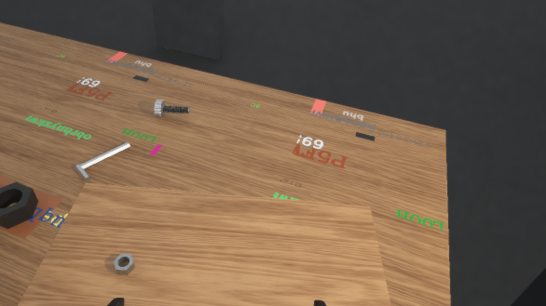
Query: Say how the jaws should travel, in their own frame, to arrive at the bolt. Measure in mm. No need to be exact. Just the number. Positive means right and down and forward.
Result: (-104, -77, +379)
Query: Is the nut at pixel (6,200) within a radius of 200 mm around the gripper fingertips? (yes/no)
Result: no
Query: Along the line the hand is pointing, how far ahead of the fingertips does the hex key lie? Measure in mm. No need to be exact. Just the number.
Result: 311
Query: Is the hex key left or right of the gripper, and by how much? Measure in mm. No need to be exact. Just the number. Use signs: + is right.
Result: -165
Query: Tell me the sideways distance I'd have to cover to line up with the nut at pixel (122,259). Measure in mm. No need to be exact. Just the number. Count right as positive.
Result: -105
